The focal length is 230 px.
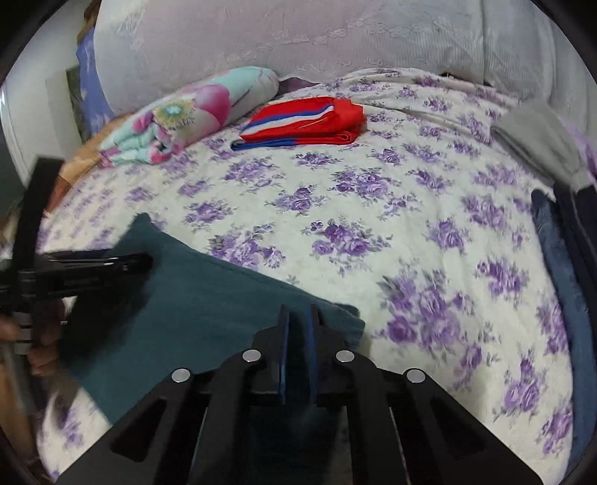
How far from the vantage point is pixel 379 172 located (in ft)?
0.869

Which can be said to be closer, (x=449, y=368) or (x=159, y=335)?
(x=449, y=368)

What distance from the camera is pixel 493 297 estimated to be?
0.136m

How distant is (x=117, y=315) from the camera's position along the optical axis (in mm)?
146

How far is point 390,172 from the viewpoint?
0.859ft

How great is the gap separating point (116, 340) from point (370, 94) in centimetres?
60.6

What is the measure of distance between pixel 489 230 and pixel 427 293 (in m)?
0.130

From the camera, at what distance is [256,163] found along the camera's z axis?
0.317 metres

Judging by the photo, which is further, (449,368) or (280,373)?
(449,368)

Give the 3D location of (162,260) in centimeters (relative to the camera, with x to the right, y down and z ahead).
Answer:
(-12.3, 0.6, 18.2)

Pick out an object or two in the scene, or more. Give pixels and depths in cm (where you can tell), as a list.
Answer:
- pants [209, 299]: 15.2 cm
- pale headboard [299, 37]

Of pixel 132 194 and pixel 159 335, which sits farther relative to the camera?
pixel 132 194

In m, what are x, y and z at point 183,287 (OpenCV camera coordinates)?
(-0.090, 0.025, 0.161)

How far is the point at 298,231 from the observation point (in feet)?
0.672

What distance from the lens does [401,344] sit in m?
0.127

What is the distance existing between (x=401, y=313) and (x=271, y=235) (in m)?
0.128

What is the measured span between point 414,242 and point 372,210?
54 millimetres

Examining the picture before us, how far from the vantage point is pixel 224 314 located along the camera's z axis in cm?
14.2
